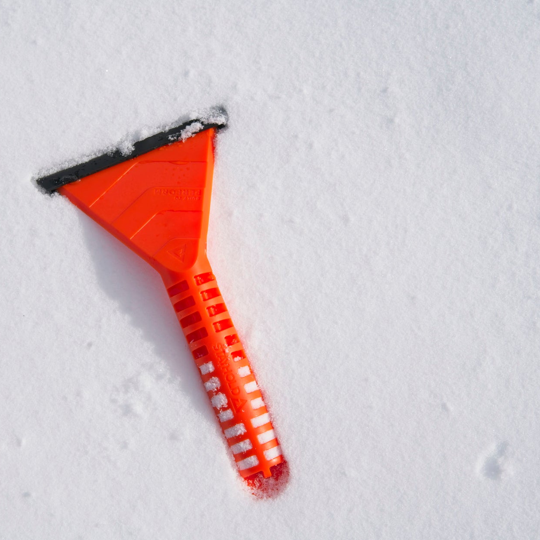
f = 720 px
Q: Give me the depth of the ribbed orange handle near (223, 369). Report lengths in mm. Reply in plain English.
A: In camera coordinates, the ribbed orange handle near (223, 369) has a depth of 411 millimetres.
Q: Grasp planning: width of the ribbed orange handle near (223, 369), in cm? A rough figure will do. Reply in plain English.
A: A grasp on the ribbed orange handle near (223, 369) requires a jaw opening of about 3 centimetres.
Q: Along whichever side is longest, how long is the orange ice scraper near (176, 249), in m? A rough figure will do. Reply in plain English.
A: The estimated length of the orange ice scraper near (176, 249) is 0.22 metres.
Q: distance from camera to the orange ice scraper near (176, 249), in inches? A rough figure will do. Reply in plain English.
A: From where the picture was taken, the orange ice scraper near (176, 249) is about 17 inches away.
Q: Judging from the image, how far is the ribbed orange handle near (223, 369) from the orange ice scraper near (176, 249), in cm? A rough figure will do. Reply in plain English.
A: The ribbed orange handle near (223, 369) and the orange ice scraper near (176, 249) are 7 centimetres apart.
